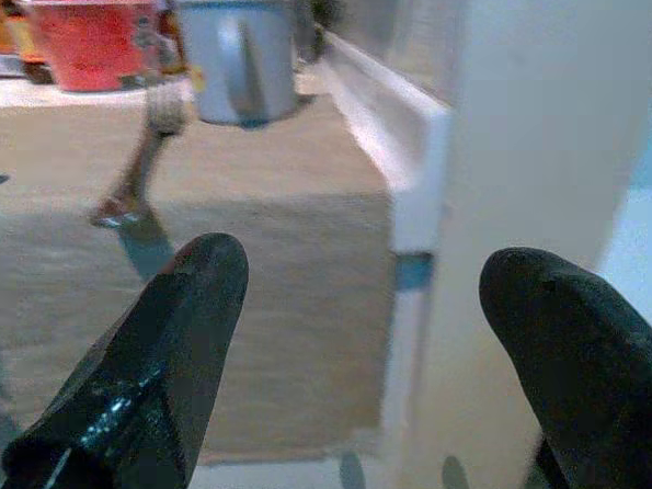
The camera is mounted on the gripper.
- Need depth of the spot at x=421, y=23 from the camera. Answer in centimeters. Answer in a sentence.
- Along the camera's viewing axis, the spot at x=421, y=23 is 21.4 cm out.
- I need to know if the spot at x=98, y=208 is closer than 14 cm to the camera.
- no
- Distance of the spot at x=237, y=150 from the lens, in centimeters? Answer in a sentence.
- The spot at x=237, y=150 lies at roughly 26.1 cm from the camera.
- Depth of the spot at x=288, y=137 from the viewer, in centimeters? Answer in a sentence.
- Relative to the camera, the spot at x=288, y=137 sits at a depth of 27.9 cm.
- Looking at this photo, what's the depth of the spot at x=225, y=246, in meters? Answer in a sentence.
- Looking through the camera, the spot at x=225, y=246 is about 0.092 m away.
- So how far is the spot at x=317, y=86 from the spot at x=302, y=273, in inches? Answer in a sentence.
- A straight line from the spot at x=317, y=86 to the spot at x=302, y=273 would be 10.4 in long.
